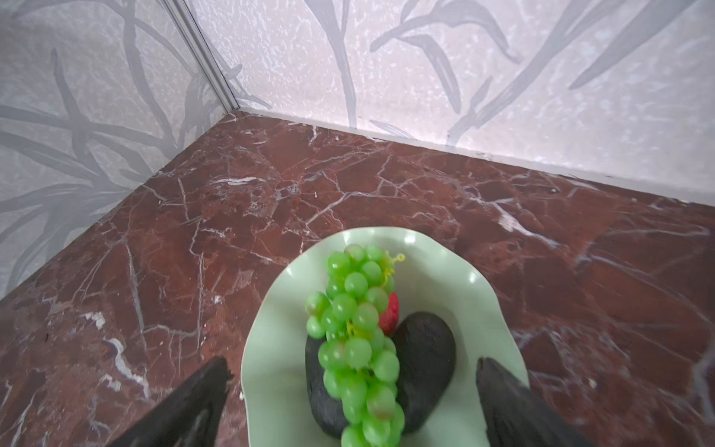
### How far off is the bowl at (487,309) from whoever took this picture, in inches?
Around 8.5 in

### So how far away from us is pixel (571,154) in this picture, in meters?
Around 0.357 m

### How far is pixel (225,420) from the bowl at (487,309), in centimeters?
Around 27.6 cm

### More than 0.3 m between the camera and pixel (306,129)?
Yes

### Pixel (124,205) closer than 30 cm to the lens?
No

